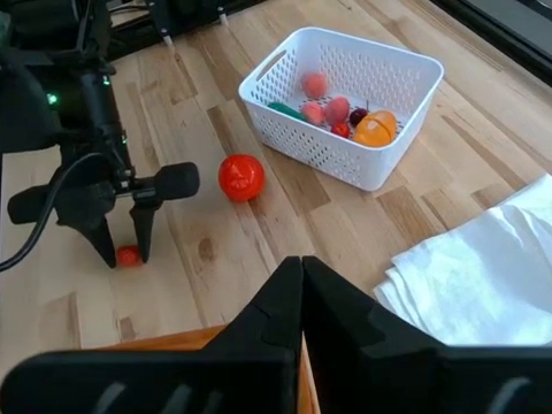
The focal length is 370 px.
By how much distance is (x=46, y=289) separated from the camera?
42.5 centimetres

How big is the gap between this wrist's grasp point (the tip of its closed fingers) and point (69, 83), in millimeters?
262

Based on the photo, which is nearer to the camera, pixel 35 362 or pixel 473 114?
pixel 35 362

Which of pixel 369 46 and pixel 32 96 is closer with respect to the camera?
pixel 32 96

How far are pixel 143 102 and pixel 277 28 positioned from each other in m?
0.26

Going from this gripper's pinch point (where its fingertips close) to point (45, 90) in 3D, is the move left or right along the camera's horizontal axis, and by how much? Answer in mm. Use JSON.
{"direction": "left", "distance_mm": 178}

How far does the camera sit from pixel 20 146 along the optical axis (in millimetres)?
279

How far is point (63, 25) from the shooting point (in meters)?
0.28

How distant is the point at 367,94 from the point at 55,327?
18.22 inches

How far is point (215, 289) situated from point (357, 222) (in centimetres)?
16.9

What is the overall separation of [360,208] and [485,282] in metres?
0.14

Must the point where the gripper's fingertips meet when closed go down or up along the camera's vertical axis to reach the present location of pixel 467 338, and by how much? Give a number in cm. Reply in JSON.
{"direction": "down", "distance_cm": 9.5}

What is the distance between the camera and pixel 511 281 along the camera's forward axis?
1.118 feet

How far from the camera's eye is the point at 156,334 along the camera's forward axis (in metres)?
0.38

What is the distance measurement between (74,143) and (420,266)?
0.33 meters

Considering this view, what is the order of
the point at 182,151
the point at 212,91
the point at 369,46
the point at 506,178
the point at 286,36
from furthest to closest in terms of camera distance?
the point at 286,36
the point at 212,91
the point at 182,151
the point at 369,46
the point at 506,178

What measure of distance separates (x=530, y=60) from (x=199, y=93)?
0.46 meters

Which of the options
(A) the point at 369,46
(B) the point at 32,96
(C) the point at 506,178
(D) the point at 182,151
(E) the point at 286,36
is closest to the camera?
(B) the point at 32,96

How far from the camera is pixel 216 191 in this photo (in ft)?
1.53

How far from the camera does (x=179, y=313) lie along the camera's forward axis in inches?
15.19

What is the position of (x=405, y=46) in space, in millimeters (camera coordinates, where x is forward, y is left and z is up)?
(560, -194, 241)

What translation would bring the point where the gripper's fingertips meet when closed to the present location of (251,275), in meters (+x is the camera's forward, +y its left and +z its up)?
(0.288, 0.035, -0.054)

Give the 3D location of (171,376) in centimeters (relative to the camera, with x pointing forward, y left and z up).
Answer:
(3.5, 1.0, -1.6)

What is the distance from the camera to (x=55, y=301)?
0.41 meters

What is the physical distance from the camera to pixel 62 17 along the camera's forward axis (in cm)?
28.3

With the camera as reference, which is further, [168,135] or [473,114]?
[168,135]

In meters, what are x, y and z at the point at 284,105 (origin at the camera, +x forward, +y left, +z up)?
(0.512, -0.012, 0.139)
